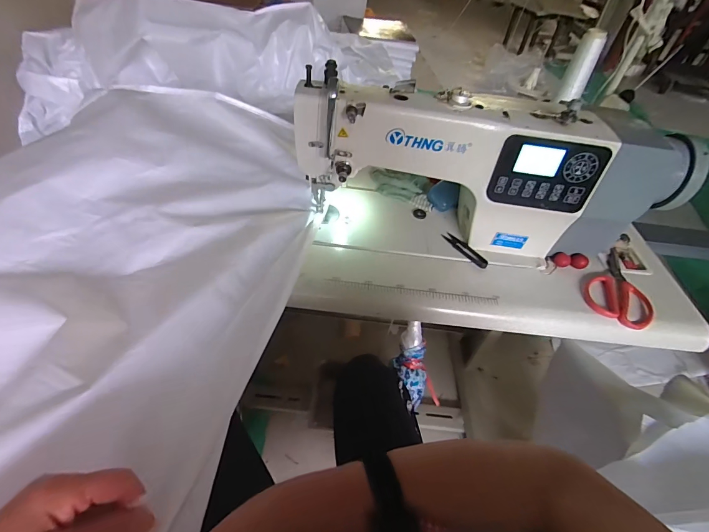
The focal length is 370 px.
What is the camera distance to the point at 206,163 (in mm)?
644

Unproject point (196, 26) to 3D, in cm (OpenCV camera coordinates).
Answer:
(-54.7, -82.9, 124.3)

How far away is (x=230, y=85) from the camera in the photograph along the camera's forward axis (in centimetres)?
129.5

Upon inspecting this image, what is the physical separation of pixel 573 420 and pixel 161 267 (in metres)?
0.98

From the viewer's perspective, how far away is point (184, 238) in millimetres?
528

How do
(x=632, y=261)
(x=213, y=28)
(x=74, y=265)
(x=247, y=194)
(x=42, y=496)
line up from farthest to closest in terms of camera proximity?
1. (x=213, y=28)
2. (x=632, y=261)
3. (x=247, y=194)
4. (x=74, y=265)
5. (x=42, y=496)

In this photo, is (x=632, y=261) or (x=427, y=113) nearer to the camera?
(x=427, y=113)

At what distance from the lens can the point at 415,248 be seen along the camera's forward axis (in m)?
0.67

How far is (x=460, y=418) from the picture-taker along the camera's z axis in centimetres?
124.1

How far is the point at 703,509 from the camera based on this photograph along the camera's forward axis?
1.833 ft

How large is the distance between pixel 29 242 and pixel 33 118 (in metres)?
1.30

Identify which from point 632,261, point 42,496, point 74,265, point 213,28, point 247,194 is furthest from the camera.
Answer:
point 213,28

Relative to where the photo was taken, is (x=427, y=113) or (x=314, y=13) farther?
(x=314, y=13)

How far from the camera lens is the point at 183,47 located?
1.21m

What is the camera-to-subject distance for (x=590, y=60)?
828 mm

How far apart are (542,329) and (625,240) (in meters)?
0.32

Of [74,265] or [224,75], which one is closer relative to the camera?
[74,265]

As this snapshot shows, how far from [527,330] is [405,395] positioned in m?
0.26

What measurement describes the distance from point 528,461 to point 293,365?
1082 mm

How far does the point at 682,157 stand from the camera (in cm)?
55.6

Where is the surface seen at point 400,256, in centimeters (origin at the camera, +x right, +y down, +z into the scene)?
(8.0, -1.7, 64.3)

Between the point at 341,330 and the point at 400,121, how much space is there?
3.415 ft

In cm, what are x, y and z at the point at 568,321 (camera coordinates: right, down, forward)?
(34.0, 8.8, 59.2)
